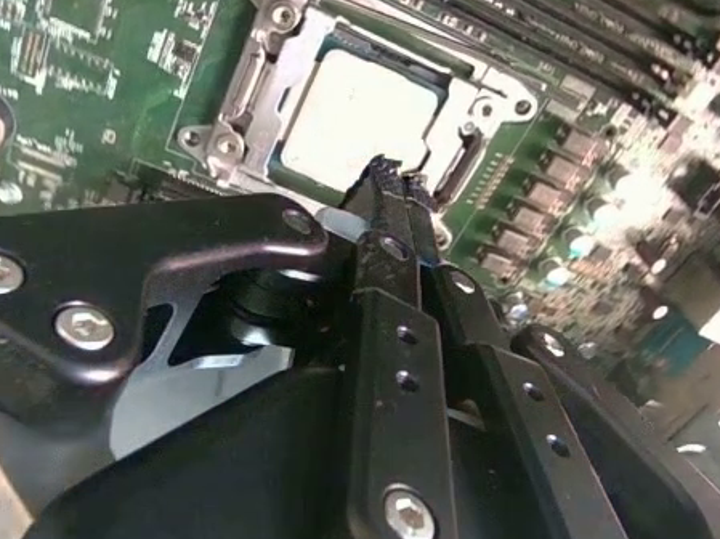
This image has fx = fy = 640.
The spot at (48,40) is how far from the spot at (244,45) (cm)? 6.0
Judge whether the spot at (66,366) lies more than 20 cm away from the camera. No
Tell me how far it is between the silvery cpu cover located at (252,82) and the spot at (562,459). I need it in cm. 14.9
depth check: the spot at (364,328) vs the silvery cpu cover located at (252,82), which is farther silvery cpu cover located at (252,82)
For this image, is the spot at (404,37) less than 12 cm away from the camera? No
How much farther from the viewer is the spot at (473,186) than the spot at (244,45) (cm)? 3.0
